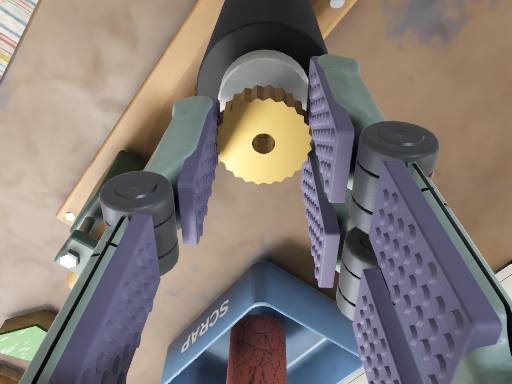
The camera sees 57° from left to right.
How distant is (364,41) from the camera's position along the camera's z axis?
284 millimetres

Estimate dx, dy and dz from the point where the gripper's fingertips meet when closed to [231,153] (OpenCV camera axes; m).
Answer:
(-0.009, -0.001, 0.007)

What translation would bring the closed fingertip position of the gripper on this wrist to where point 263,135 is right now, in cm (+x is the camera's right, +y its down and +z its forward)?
(0.1, -0.7, 1.6)

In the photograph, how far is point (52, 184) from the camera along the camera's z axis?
1.140 feet

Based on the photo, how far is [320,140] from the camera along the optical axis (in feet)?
0.38

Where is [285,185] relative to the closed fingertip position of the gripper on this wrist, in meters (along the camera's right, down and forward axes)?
(0.020, 0.006, 0.213)

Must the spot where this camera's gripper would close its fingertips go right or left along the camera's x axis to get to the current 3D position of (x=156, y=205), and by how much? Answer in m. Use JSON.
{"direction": "left", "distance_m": 0.022}

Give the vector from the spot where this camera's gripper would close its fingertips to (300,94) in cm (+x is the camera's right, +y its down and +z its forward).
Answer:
(1.3, -2.2, 2.6)

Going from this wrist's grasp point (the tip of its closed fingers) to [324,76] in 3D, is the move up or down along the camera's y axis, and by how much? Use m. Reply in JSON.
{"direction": "up", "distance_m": 0.019}

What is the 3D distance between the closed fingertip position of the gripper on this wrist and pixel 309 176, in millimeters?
15

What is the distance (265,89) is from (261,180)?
27 millimetres

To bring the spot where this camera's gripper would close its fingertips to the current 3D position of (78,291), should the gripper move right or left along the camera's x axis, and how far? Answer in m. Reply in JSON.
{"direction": "left", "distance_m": 0.031}

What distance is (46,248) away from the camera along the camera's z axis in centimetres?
38.2

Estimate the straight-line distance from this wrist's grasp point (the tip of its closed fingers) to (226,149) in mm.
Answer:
12

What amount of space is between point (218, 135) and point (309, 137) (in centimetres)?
2.6

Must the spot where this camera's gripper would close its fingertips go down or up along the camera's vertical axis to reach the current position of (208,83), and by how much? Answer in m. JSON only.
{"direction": "up", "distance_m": 0.028}

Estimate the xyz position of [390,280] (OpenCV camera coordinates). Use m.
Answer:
(0.023, 0.015, 0.080)

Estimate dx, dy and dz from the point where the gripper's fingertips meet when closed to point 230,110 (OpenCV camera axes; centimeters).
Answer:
(-0.9, -1.2, 0.1)

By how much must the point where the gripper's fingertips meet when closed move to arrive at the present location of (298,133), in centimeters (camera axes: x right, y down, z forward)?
(1.0, -0.6, 0.2)

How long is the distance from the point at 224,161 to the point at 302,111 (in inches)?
1.06
